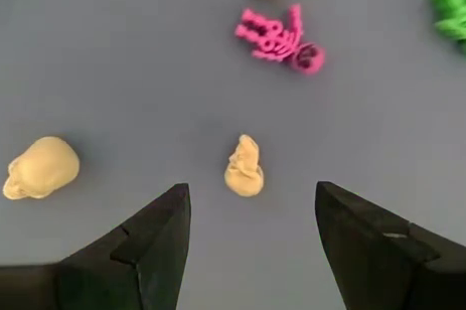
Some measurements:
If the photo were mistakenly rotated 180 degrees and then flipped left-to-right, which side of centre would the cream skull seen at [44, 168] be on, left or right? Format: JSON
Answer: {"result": "left"}
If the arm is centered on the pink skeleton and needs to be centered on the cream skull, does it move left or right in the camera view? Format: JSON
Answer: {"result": "left"}
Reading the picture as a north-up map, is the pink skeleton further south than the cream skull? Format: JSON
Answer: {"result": "no"}
